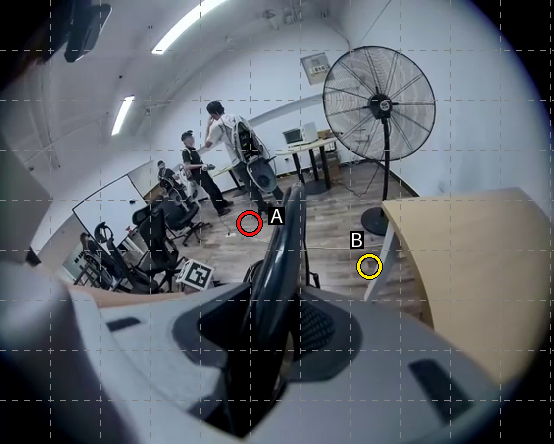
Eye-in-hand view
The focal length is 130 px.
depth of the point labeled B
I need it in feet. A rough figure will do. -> 3 feet.
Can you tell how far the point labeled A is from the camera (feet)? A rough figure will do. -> 7 feet.
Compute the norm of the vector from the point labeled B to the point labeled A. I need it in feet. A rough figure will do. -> 5 feet.
